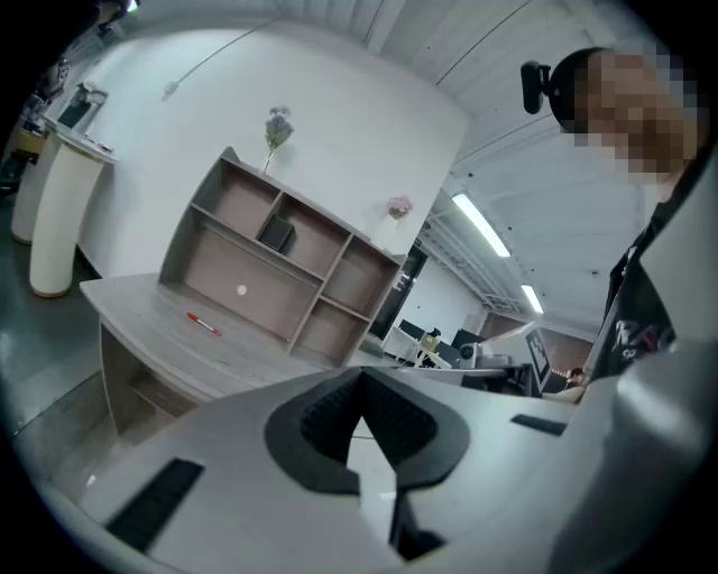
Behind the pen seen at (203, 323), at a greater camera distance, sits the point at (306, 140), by 15.1 centimetres.
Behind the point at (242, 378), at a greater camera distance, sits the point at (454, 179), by 103.8 centimetres.
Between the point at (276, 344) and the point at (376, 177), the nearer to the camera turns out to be the point at (276, 344).
